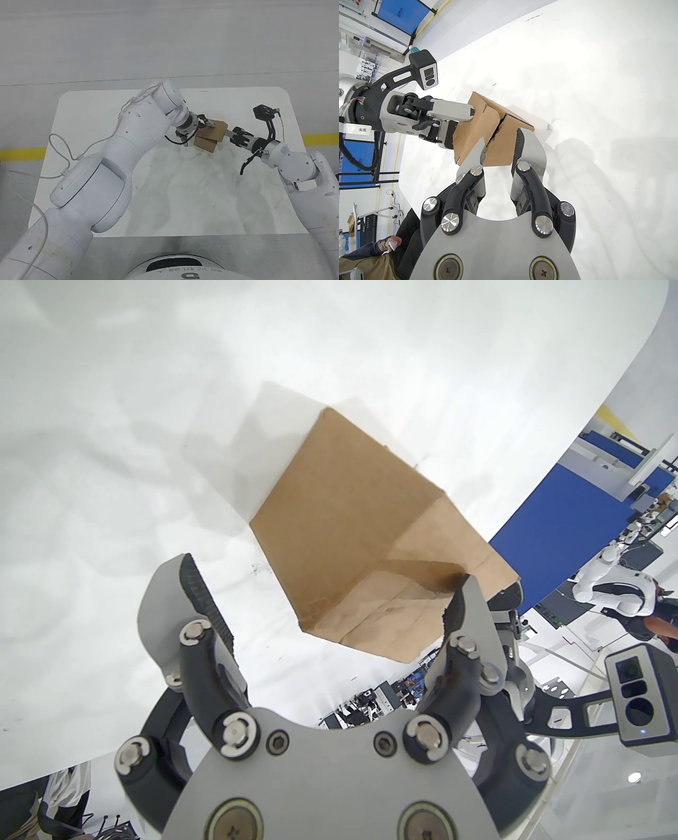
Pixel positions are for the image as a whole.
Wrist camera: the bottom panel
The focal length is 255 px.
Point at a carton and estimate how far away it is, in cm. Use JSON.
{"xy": [359, 530], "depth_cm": 10.5}
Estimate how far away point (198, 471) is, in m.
0.119
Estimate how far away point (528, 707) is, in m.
0.219
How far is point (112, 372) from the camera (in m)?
0.080
